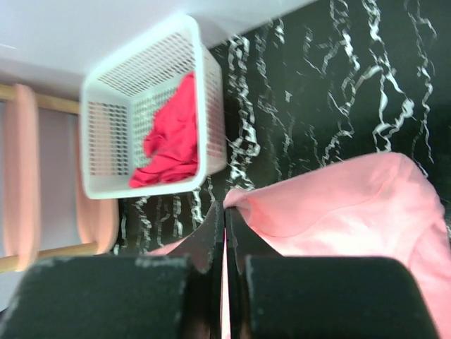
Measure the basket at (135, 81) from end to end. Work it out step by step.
Actual size: about 27.0 cm
Endpoints: (146, 32), (156, 194)
Apparent size = sqrt((156 - 146)^2 + (194 - 32)^2) = 162 px
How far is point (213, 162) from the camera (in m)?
0.44
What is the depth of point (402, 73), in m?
0.33
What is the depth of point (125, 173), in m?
0.63
